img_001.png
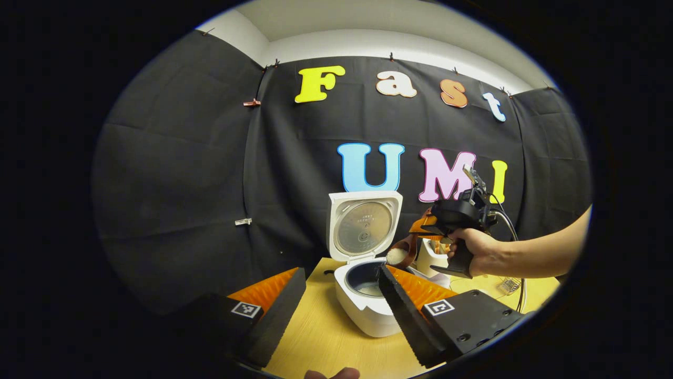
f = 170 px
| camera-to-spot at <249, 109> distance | 76.4 cm. |
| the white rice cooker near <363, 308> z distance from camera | 29.0 cm. |
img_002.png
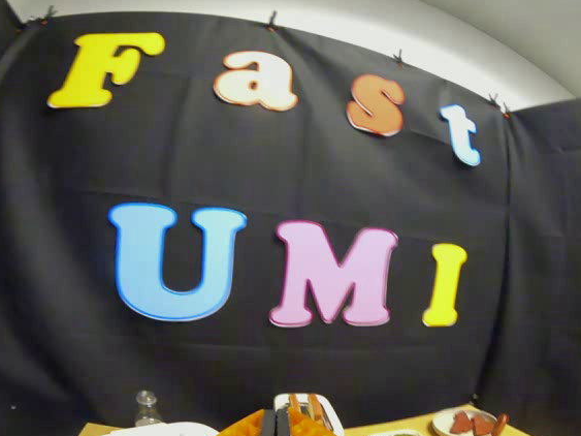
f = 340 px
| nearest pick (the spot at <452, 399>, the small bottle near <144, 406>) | The small bottle near <144, 406>. |
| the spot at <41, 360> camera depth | 58.2 cm. |
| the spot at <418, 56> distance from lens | 116.9 cm. |
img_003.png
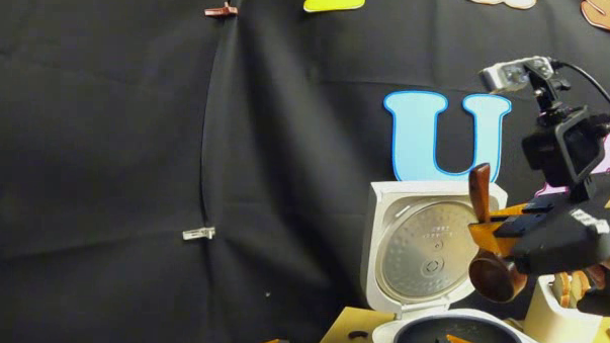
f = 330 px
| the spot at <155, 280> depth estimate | 72.3 cm. |
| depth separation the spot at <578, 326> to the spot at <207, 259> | 52.9 cm. |
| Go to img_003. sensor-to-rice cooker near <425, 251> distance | 47.2 cm. |
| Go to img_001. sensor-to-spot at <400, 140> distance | 76.8 cm. |
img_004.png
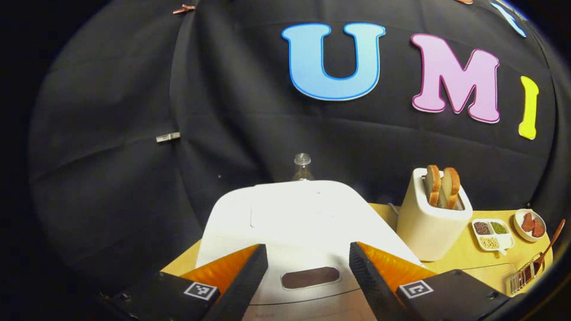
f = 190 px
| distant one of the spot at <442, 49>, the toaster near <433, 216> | The spot at <442, 49>. |
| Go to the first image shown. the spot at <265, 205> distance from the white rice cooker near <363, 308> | 73.6 cm. |
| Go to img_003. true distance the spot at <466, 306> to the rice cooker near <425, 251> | 42.5 cm. |
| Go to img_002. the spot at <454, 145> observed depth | 106.8 cm. |
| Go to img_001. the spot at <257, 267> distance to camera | 83.3 cm. |
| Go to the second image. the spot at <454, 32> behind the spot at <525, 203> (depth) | 26.3 cm. |
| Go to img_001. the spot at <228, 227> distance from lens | 68.2 cm. |
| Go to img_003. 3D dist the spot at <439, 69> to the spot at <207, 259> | 88.2 cm. |
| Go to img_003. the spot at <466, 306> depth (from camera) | 71.2 cm. |
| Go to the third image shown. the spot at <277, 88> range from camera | 87.1 cm. |
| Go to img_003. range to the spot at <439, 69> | 75.3 cm. |
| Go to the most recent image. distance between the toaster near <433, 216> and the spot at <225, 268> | 33.4 cm. |
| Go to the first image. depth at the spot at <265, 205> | 83.7 cm. |
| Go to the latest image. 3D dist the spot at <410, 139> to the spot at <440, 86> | 22.5 cm. |
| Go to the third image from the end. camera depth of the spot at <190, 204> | 77.8 cm. |
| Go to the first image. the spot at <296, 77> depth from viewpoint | 78.1 cm. |
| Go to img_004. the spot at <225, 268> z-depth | 10.3 cm. |
